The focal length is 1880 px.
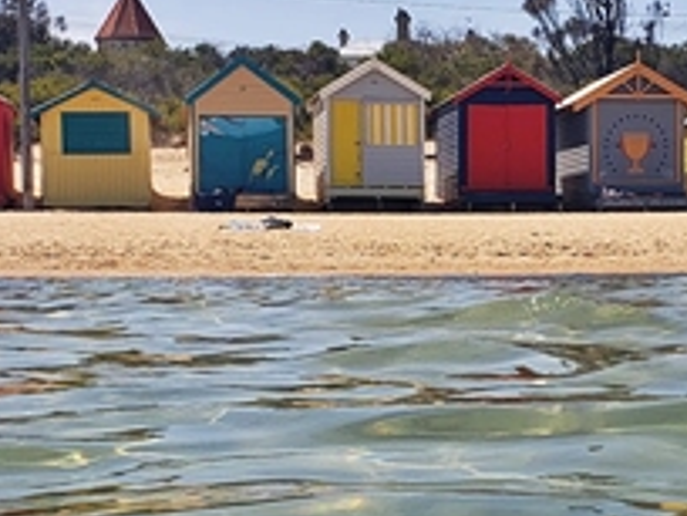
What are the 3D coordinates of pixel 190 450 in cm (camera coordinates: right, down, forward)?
(-59, 75, 739)

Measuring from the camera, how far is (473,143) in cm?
3006

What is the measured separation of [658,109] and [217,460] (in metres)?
24.3

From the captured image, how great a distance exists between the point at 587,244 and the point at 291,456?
45.8 ft

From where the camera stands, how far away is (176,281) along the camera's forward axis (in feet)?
57.2

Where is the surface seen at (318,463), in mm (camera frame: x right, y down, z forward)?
(-92, 759, 6984)

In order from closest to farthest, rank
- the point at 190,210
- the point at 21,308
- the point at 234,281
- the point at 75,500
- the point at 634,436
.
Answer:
1. the point at 75,500
2. the point at 634,436
3. the point at 21,308
4. the point at 234,281
5. the point at 190,210

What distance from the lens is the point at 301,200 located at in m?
30.5

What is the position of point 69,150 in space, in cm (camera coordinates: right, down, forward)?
(-430, -170, 2999)

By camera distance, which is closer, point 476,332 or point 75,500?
point 75,500

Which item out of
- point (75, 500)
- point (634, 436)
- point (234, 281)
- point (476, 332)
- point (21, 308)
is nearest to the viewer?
point (75, 500)

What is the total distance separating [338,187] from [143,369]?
64.1ft

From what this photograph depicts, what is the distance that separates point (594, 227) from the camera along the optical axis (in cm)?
2346

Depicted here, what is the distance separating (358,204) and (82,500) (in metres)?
23.7

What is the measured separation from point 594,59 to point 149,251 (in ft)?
121

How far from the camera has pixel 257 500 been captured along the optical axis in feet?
20.4

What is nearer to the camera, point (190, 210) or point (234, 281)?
point (234, 281)

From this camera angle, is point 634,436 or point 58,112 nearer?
point 634,436

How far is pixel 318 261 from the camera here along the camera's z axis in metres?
19.2

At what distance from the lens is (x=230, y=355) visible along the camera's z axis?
10888 millimetres

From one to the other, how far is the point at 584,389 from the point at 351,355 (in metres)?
2.11

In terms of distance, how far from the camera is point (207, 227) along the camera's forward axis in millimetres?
23287

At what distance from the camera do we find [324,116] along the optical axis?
98.4ft
